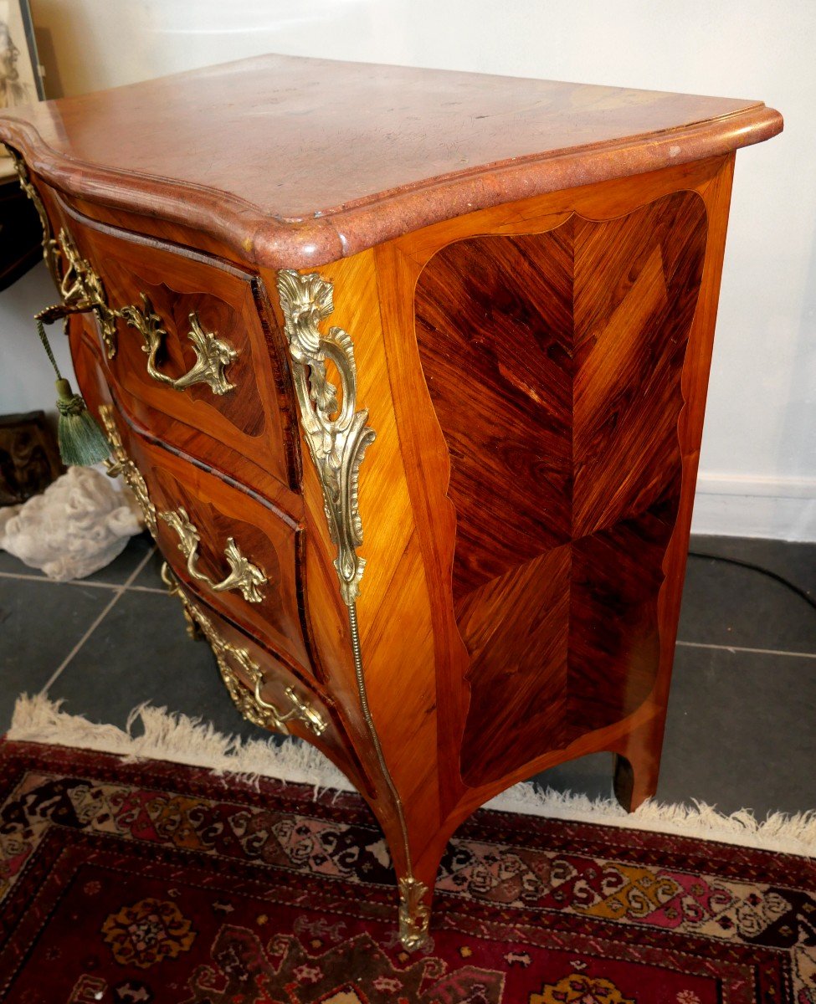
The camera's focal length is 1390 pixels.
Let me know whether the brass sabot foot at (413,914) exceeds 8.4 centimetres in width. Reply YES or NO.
NO
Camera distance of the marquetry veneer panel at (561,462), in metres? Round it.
It's roughly 1.29 metres from the lens.
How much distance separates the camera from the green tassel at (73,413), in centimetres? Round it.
About 166 centimetres from the camera.
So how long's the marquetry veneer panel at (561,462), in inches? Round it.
Somewhere around 20 inches.
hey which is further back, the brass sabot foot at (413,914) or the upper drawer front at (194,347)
I'd go with the brass sabot foot.
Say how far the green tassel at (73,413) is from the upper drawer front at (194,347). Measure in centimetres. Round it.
Looks like 46 centimetres.
